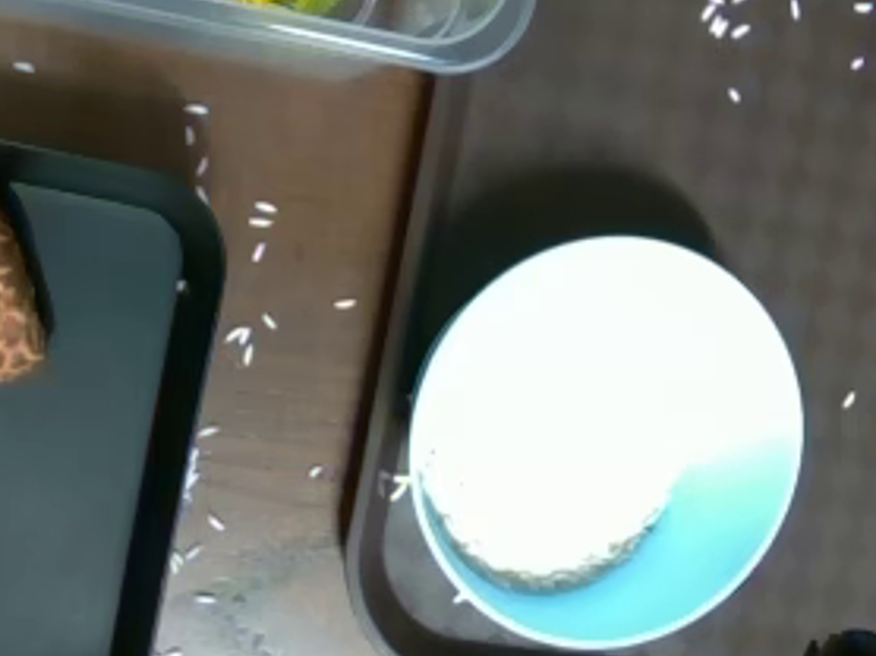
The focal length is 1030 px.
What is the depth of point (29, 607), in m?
0.316
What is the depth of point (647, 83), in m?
0.332
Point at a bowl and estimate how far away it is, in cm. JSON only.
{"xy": [609, 354], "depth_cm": 32.2}
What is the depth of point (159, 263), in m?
0.312
